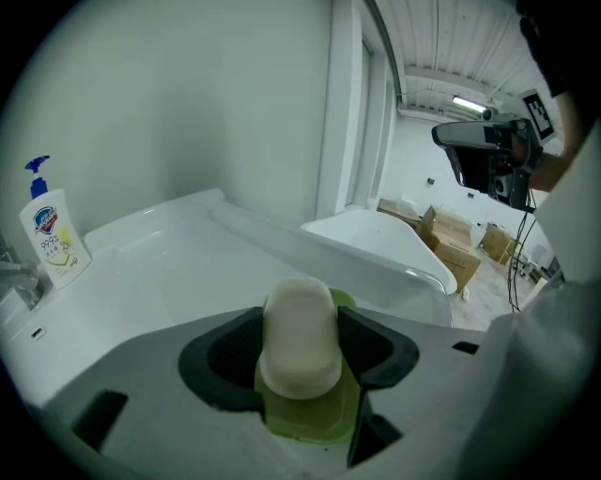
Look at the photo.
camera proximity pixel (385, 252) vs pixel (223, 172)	pixel (223, 172)
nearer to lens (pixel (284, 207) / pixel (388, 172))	pixel (284, 207)
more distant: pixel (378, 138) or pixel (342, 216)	pixel (378, 138)
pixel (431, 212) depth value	140 centimetres
